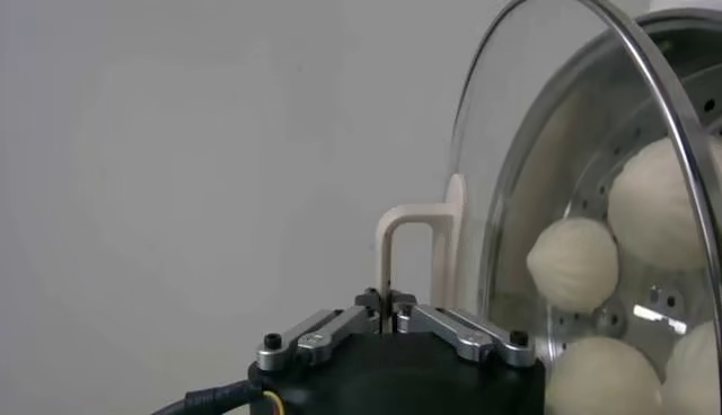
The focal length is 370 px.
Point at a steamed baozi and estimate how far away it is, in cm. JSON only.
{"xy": [572, 264], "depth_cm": 28.3}
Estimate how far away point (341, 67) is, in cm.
49.5
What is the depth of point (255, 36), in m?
0.50
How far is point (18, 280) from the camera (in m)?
0.57
